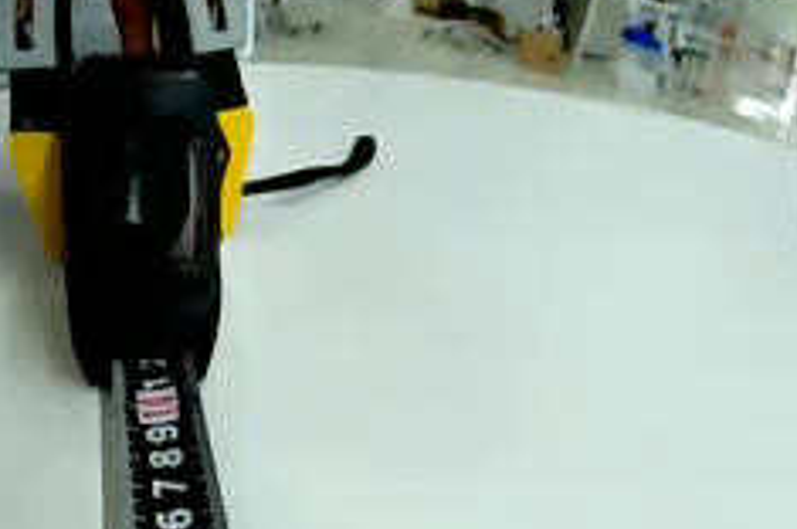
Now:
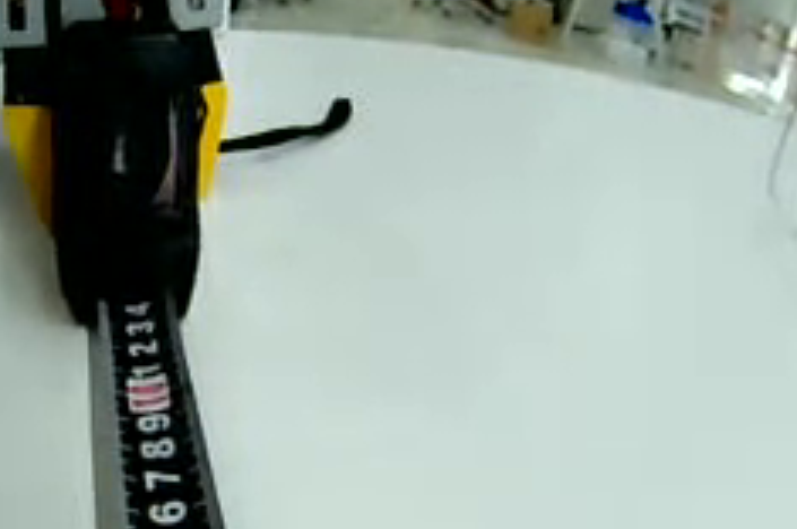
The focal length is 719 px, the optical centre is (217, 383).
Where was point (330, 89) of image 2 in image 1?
[353, 126]
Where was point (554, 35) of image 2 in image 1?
[564, 63]
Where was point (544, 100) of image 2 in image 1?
[564, 131]
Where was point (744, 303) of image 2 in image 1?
[775, 341]
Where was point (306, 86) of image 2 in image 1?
[328, 123]
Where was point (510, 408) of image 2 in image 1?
[547, 462]
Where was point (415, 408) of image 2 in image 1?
[450, 465]
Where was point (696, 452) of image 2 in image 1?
[736, 502]
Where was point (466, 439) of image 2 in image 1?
[503, 497]
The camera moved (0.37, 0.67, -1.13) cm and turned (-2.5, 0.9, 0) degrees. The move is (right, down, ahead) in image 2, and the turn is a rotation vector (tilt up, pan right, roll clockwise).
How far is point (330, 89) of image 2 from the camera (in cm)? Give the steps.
Match in image 1: (353, 126)
Lens distortion: too large to triangulate
Estimated depth ~ 41.1 cm
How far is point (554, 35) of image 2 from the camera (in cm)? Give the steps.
Match in image 1: (564, 63)
Lens distortion: too large to triangulate
Estimated depth ~ 338.9 cm
